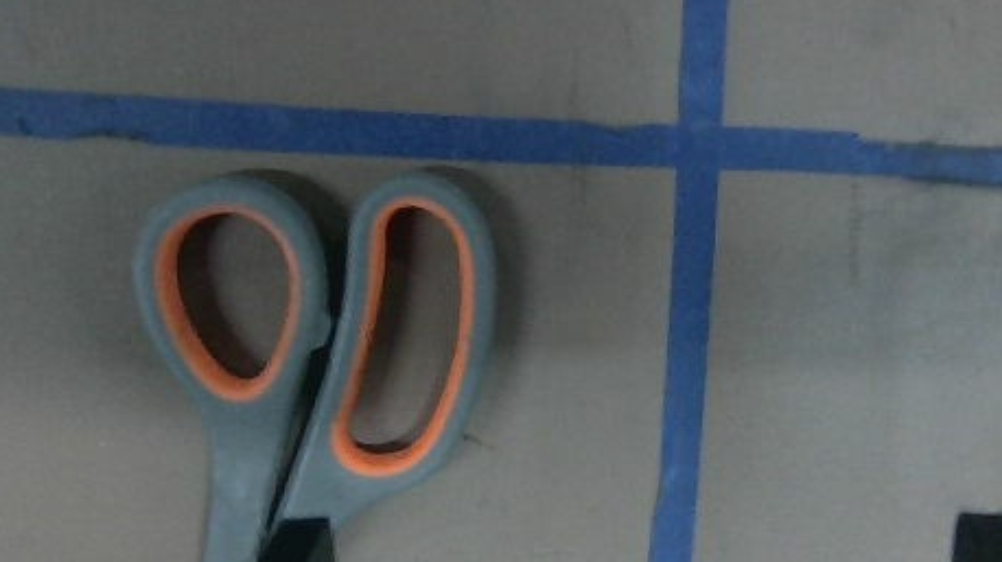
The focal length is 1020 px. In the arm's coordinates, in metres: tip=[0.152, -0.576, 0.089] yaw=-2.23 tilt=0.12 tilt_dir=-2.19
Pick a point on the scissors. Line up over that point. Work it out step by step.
Scissors: at (292, 458)
Where the gripper would land: (585, 380)
Offset right in the image ≈ -0.068 m
Offset up in the image ≈ -0.012 m
Image right, in the arm's axes = (cos(yaw), sin(yaw)) = (cos(-2.23), sin(-2.23)) = (-0.612, -0.790)
Image up, in the arm's axes = (-sin(yaw), cos(yaw)) = (0.790, -0.612)
Move = offset right × image right + offset up × image up = -0.068 × (-0.612, -0.790) + (-0.012) × (0.790, -0.612) = (0.032, 0.061) m
Target = tip + move = (0.152, -0.576) + (0.032, 0.061) = (0.184, -0.515) m
Distance to move = √(0.032² + 0.061²) = 0.069 m
Lined up before the move (within 0.02 m)? 0.069 ≥ 0.02, so no
